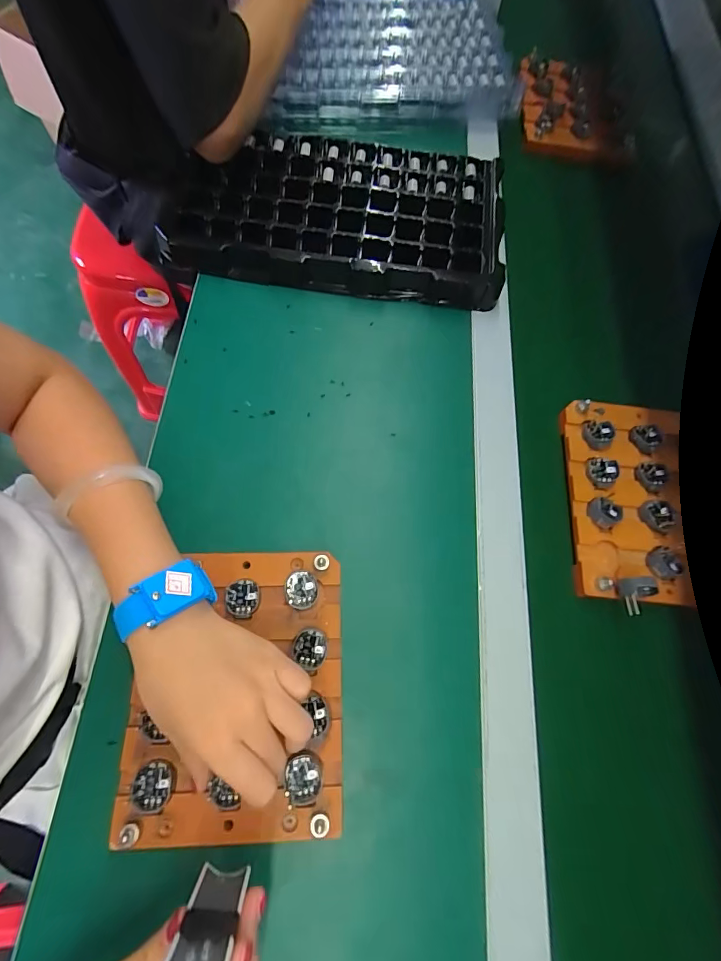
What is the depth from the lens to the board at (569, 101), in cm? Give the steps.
Edges: (522, 135), (630, 135)
Physical size across the line of sight ≈ 15.1 cm
Size in the image = 630 − 522 = 108 px
Focal length ≈ 420 px
Distance from the camera = focal length × physical size ÷ size in the image = 420 × 15.1 ÷ 108 = 58.7 cm
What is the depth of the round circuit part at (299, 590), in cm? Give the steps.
Edges: (301, 570), (301, 611)
Physical size across the line of sight ≈ 3.2 cm
Size in the image = 611 − 570 = 41 px
Distance from the camera = focal length × physical size ÷ size in the image = 420 × 3.2 ÷ 41 = 32.8 cm
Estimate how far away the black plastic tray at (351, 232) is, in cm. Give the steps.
Edges: (162, 223), (504, 264)
Physical size across the line of sight ≈ 39.5 cm
Size in the image = √((504 − 162)² + (264 − 223)²) = 344 px
Distance from the camera = focal length × physical size ÷ size in the image = 420 × 39.5 ÷ 344 = 48.2 cm
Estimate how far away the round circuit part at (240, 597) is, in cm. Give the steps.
Edges: (242, 579), (242, 620)
Physical size across the line of sight ≈ 3.2 cm
Size in the image = 620 − 579 = 41 px
Distance from the camera = focal length × physical size ÷ size in the image = 420 × 3.2 ÷ 41 = 32.8 cm
